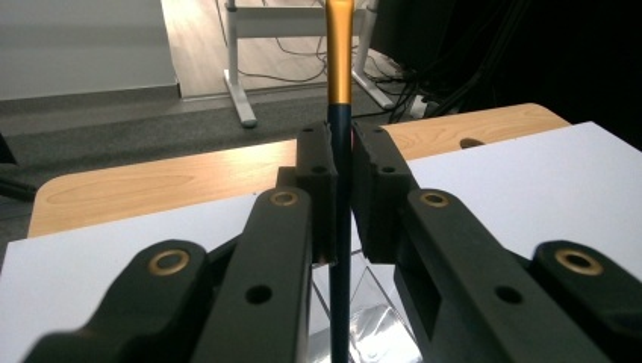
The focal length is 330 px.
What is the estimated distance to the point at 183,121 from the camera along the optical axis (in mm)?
1502

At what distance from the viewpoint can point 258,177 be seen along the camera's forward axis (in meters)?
0.392

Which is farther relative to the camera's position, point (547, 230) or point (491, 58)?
point (491, 58)

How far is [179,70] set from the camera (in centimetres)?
180.3

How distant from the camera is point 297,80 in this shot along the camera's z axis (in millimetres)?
1904

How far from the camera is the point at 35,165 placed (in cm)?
119.5

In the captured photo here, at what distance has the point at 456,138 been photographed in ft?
1.665

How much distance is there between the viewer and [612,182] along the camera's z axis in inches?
17.51

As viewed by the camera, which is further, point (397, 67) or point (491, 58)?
point (397, 67)

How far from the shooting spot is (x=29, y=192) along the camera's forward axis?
104.0 centimetres

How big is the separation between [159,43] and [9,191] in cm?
79.9

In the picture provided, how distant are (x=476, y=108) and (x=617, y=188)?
1162 millimetres

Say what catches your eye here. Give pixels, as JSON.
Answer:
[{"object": "upright brush", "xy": [339, 188]}]

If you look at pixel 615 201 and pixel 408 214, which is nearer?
pixel 408 214

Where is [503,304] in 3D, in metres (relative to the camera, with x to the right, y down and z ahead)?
(0.029, 0.019, 0.051)

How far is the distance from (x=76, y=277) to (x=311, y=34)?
154.9 cm

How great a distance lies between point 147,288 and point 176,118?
5.285 ft

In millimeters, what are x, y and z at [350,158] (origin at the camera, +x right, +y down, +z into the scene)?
(10, -8, 107)
